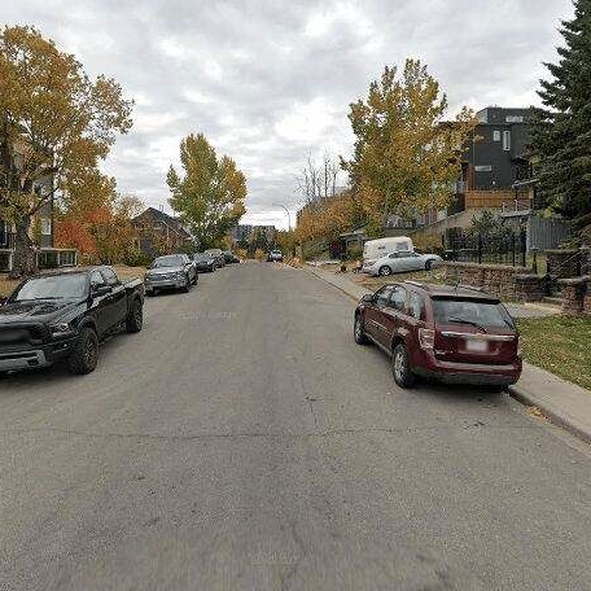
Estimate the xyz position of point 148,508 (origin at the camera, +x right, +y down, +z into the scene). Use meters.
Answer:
(-1.19, 1.70, 3.67)

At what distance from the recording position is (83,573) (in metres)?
2.94

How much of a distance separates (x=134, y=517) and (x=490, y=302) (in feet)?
17.7

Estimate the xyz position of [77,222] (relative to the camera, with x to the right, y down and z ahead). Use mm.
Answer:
(-16748, -5616, 32185)

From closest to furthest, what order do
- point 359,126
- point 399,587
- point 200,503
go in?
point 399,587
point 200,503
point 359,126

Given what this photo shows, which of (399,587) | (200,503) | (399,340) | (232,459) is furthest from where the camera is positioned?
(399,340)

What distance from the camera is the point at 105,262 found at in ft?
113

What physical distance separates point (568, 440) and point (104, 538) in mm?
4961

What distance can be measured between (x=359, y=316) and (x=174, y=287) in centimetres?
1149

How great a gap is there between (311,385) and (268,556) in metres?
3.75

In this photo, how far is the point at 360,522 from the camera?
3.61 metres

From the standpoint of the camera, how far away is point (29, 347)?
6.52m

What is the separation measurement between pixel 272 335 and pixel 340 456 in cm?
588

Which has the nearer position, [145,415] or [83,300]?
[145,415]

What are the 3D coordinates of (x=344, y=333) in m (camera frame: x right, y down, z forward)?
(1.14, 0.88, 10.91)

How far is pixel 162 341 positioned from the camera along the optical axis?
9.74 m

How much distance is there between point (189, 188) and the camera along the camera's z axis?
1905 inches

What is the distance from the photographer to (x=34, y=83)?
58.8 feet

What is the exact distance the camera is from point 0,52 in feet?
56.7

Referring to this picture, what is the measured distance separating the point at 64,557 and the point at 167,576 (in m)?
0.77

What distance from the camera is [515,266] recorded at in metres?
15.5

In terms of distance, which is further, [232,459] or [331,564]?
[232,459]

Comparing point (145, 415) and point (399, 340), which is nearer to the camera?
point (145, 415)
